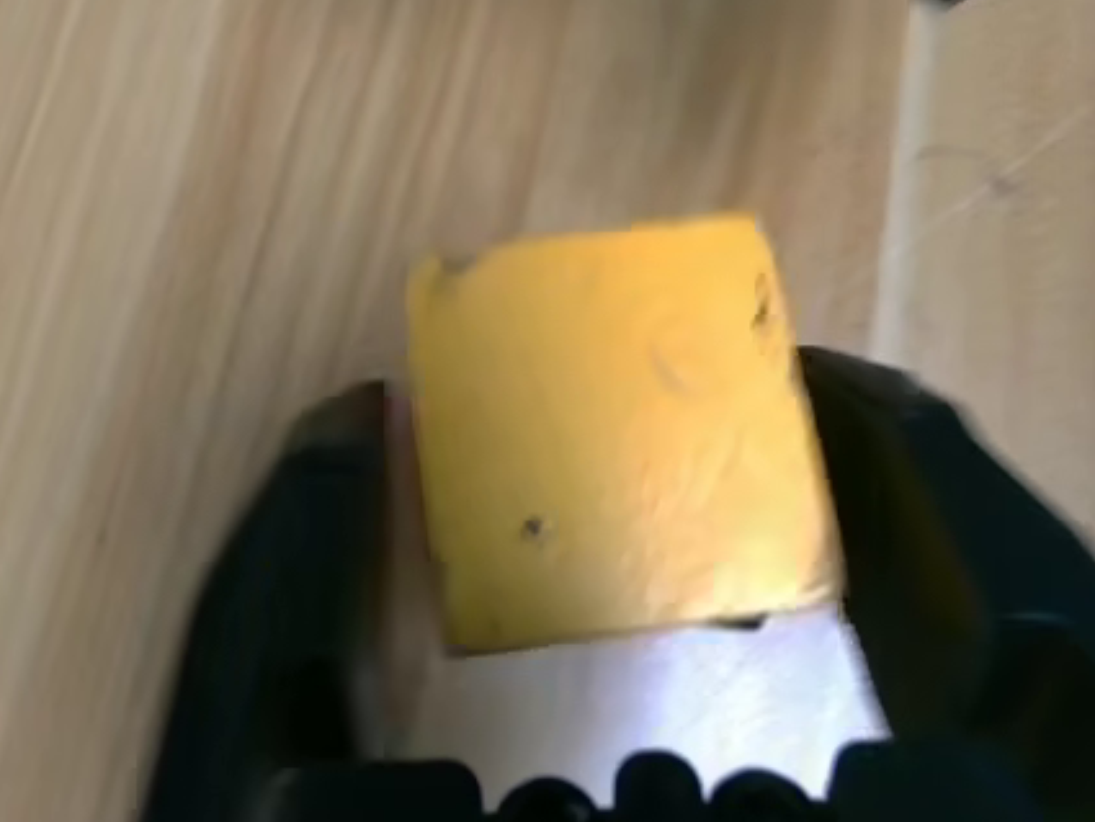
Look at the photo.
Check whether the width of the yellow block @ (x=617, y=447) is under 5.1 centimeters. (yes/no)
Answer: Yes.
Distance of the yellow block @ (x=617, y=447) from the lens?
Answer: I'd estimate 10.2 centimeters.
